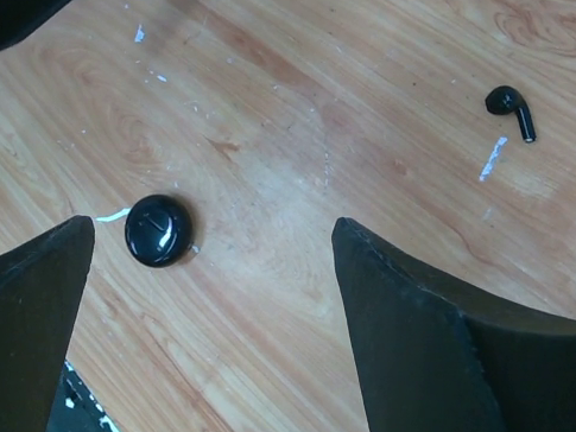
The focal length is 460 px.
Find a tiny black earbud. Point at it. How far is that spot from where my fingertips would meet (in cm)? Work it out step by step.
Where the fingertips would meet: pixel (211, 230), depth ≈ 14.9 cm
Tiny black earbud: pixel (502, 101), depth ≈ 23.9 cm
Forward = object depth - fingertip depth = 23.9 - 14.9 = 9.0 cm
Right of the fingertips ≈ 14.8 cm
Down from the fingertips ≈ -5.5 cm
Straight-line distance = √(forward² + right² + down²) = √(9.0² + 14.8² + (-5.5)²) = 18.2 cm
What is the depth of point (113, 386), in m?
0.329
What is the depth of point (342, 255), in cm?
14.1
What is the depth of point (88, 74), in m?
0.366
